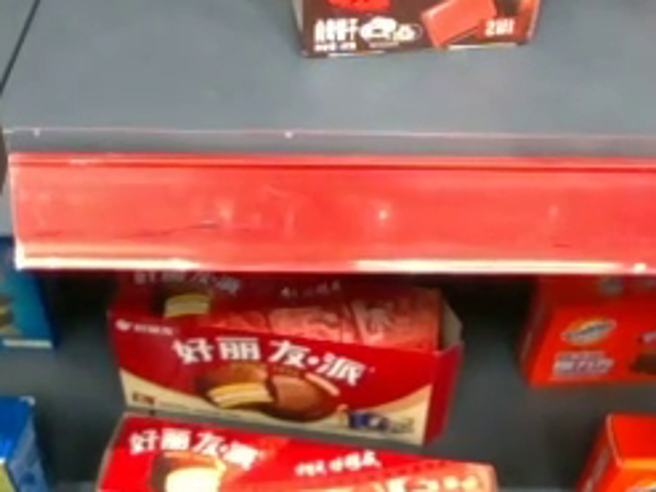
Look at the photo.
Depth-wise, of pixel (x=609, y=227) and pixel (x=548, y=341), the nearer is pixel (x=609, y=227).
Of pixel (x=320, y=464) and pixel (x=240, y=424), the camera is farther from pixel (x=240, y=424).
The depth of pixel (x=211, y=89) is 11.9 in.
